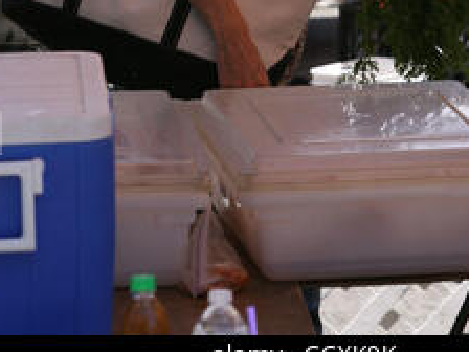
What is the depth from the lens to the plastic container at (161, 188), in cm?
393.4
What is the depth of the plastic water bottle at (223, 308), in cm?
347.0
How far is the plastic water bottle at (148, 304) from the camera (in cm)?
351.4
